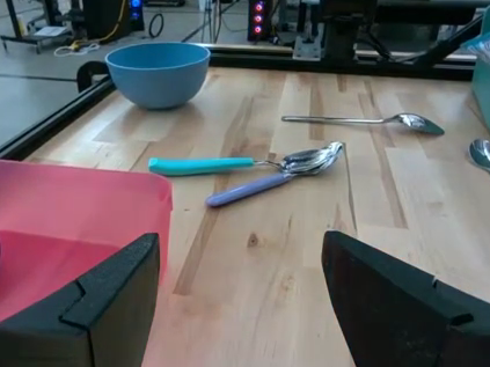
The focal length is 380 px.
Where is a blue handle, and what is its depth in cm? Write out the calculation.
Location: (189, 170)
Edges: (148, 166), (247, 166)
Size in pixels = 247 − 148 = 99 px
Actual size ≈ 10.4 cm
Depth = focal length × actual size / size in pixels = 380 × 10.4 / 99 = 39.9 cm
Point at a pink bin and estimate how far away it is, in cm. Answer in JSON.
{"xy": [66, 213], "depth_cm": 30.2}
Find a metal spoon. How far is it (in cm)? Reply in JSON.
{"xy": [483, 151], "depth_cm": 40.5}
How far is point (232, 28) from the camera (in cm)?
379.5
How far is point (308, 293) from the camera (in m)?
0.26
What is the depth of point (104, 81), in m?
0.61
